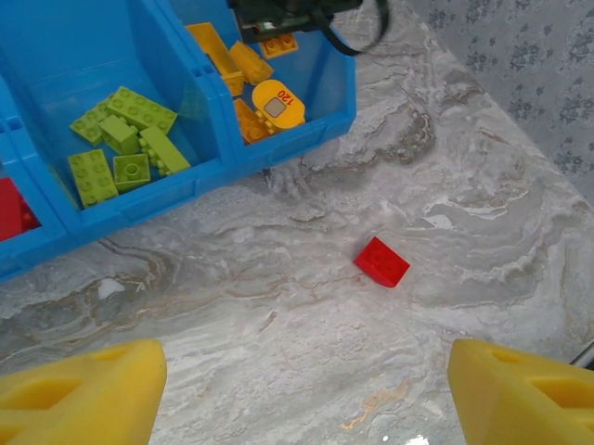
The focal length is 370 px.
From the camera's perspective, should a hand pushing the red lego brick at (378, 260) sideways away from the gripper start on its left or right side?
left
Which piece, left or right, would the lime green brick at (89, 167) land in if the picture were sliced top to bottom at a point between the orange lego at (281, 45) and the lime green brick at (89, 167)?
left
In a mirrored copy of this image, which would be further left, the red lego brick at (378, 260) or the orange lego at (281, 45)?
the red lego brick
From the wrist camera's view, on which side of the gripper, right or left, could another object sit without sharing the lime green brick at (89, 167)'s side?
right
